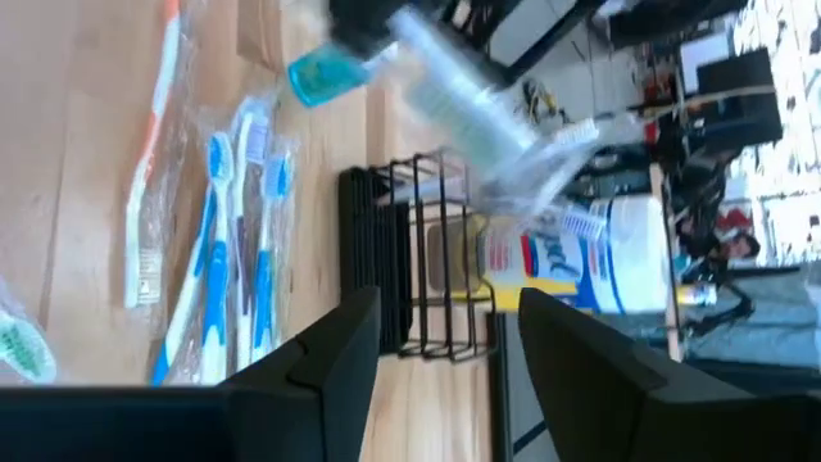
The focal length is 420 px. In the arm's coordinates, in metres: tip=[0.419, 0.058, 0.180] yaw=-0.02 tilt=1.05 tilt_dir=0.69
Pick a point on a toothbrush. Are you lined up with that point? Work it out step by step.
Toothbrush: at (221, 155)
Going straight down, the gripper lands at: (147, 317)
Error right in the image ≈ 0.017 m
Error up in the image ≈ 0.092 m
Image right, in the arm's axes = (cos(yaw), sin(yaw)) = (cos(-0.02), sin(-0.02)) = (1.000, -0.020)
Image up, in the arm's axes = (-sin(yaw), cos(yaw)) = (0.020, 1.000)
Move = error right · image right + error up · image up = 0.017 · (1.000, -0.020) + 0.092 · (0.020, 1.000) = (0.019, 0.092) m
Target = tip + move = (0.419, 0.058) + (0.019, 0.092) = (0.438, 0.150) m
Distance to move = √(0.019² + 0.092²) = 0.094 m
Lined up (within 0.02 m)? 0.094 ≥ 0.02, so no
